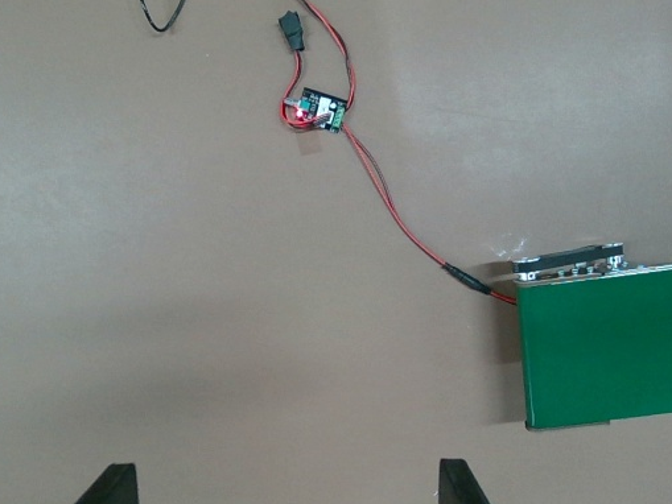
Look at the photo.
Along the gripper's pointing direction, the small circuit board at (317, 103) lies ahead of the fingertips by 39.4 cm.
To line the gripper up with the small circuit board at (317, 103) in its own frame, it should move 0.3 cm right and 21.5 cm up.
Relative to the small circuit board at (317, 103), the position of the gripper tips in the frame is lower.
